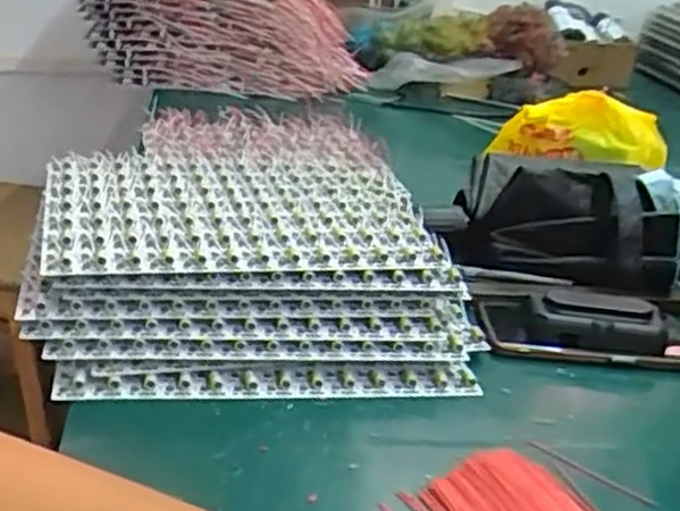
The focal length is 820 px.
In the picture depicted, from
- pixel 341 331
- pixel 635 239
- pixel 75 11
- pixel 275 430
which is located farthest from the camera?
pixel 75 11

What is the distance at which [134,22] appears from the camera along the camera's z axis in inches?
47.34

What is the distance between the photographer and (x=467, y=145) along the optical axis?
1.22m

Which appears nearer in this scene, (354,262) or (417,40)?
(354,262)

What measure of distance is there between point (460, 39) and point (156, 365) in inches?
35.01

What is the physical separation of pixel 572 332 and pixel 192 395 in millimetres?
292

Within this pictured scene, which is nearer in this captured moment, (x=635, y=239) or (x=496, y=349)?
(x=496, y=349)

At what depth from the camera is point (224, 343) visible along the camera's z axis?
55.3 cm

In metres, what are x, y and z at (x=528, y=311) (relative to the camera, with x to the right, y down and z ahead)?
(0.148, 0.044, 0.650)

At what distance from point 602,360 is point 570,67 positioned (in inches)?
29.78

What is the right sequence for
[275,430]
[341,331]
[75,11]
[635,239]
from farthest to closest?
[75,11], [635,239], [341,331], [275,430]

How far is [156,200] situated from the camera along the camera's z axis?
2.185 ft

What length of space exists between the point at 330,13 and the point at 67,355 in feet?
2.96

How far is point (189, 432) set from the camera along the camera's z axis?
50.4 cm

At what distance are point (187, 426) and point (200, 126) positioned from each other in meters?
0.62

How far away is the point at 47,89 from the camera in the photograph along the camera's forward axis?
133.2cm

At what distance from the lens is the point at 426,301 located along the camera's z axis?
0.60 meters

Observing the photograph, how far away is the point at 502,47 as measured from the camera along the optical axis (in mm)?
1230

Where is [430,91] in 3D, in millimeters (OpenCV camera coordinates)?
(142, -256, 1276)

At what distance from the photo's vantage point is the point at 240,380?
54.8 cm

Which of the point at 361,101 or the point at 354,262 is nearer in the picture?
the point at 354,262

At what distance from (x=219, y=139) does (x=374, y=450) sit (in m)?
0.61

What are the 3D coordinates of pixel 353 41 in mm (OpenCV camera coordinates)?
(22, -341, 1294)
